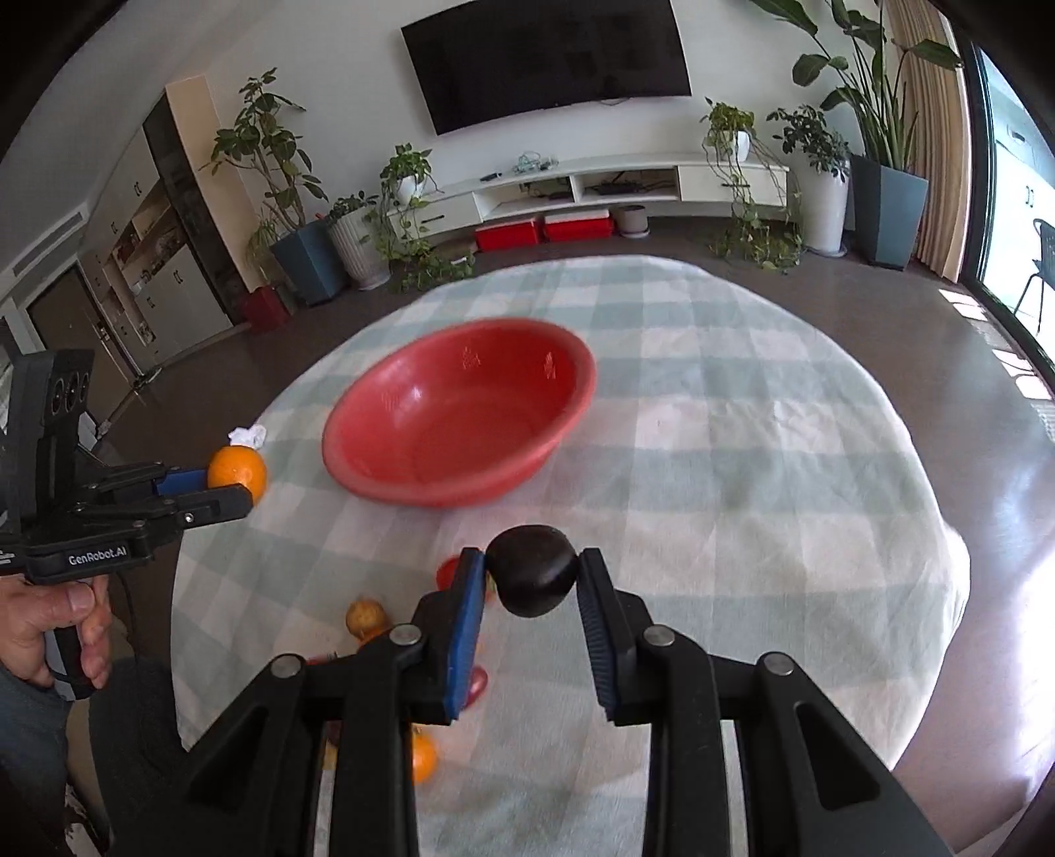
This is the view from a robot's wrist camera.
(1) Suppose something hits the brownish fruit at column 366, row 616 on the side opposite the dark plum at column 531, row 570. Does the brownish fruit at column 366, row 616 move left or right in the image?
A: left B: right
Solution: B
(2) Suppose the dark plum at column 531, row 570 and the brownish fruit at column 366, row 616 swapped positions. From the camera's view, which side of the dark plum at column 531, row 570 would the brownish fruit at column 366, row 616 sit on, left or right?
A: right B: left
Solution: A
